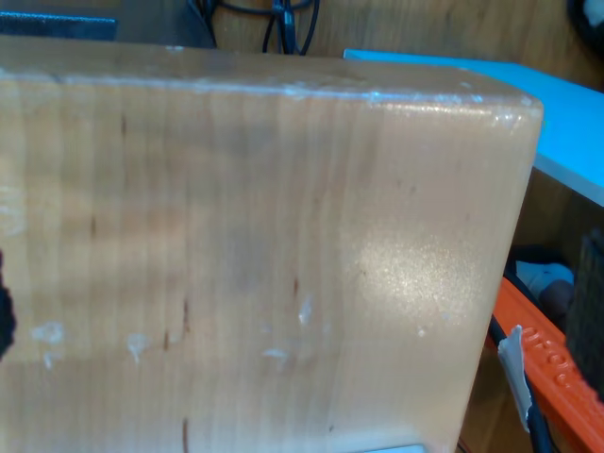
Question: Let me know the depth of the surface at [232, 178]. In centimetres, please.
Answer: Approx. 13.4 cm

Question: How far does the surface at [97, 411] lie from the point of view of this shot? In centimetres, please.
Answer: Approx. 15.1 cm

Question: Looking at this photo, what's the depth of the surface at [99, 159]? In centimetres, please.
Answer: Approx. 12.4 cm

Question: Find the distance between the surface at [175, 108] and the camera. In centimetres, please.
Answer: Approx. 12.3 cm

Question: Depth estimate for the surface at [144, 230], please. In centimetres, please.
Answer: Approx. 13.3 cm

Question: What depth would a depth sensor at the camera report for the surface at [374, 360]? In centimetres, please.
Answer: Approx. 16.8 cm

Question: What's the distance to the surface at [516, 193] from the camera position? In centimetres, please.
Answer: Approx. 15.6 cm

